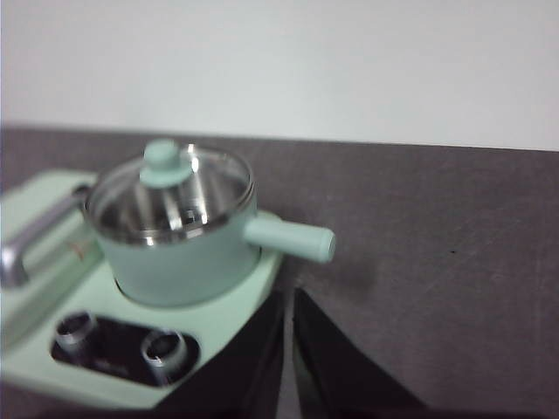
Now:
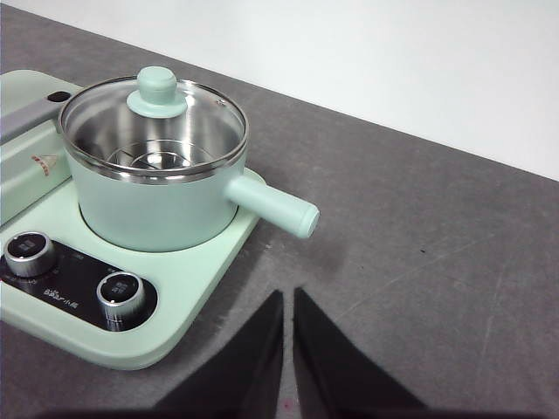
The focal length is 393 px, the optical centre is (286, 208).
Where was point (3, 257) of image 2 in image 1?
[55, 340]
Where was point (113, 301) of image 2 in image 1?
[159, 361]
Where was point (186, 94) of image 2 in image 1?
[191, 157]
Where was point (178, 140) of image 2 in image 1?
[193, 202]
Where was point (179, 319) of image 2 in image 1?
hidden
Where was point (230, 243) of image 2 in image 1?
[259, 283]
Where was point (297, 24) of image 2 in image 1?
[282, 73]
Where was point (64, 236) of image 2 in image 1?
[105, 310]
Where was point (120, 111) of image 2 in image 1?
[137, 188]
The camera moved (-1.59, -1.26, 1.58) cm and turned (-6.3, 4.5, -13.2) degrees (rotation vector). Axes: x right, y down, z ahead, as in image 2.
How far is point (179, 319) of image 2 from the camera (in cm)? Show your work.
In image 1: hidden, so can't triangulate
Depth ≈ 30.8 cm
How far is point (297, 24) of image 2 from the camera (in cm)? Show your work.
In image 1: (282, 73)
Lens distortion: small
Without the rotation = (282, 73) rotated by (6.3, -4.5, 13.2) degrees = (288, 22)
Disparity in x = 288 - 297 = -9 px, too small to triangulate
Depth ≈ 68.1 cm
